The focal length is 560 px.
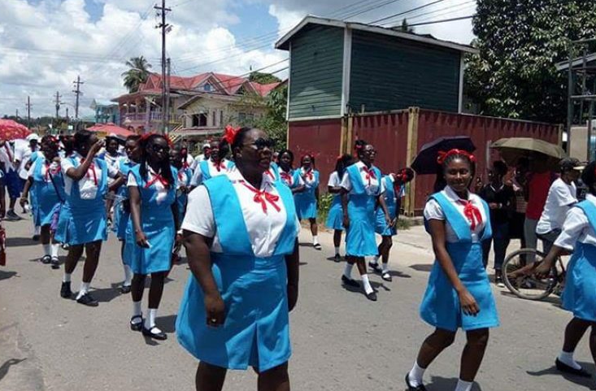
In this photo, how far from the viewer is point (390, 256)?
32.1 ft

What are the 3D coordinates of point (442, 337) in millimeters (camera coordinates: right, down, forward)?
(965, 949, 3744)

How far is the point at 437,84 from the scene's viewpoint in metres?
19.5

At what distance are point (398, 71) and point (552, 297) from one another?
41.4 ft

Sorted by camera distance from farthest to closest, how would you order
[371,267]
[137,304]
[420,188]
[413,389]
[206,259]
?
[420,188]
[371,267]
[137,304]
[413,389]
[206,259]

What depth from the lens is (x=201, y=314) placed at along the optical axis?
2911 mm

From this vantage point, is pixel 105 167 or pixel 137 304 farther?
pixel 105 167

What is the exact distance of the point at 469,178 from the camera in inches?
147

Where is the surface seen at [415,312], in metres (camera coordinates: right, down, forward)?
(1.31, 1.30, 6.24)

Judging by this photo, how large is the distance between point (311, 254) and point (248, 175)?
6914mm

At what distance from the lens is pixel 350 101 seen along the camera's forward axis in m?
17.6

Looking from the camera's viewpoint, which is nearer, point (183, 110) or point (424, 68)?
point (424, 68)

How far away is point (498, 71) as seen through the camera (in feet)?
69.7

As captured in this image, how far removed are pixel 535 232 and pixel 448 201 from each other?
436 centimetres

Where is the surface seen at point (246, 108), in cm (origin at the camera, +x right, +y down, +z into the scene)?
(-290, -493, 3165)

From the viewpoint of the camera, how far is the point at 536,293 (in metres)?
7.33

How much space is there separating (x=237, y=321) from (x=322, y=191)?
14.4 meters

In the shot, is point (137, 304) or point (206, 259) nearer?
point (206, 259)

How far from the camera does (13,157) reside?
1219cm

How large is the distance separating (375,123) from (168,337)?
10932 millimetres

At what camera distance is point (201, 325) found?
291 cm

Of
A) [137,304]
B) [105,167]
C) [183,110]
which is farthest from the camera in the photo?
[183,110]

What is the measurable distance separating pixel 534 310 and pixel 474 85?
1719 cm
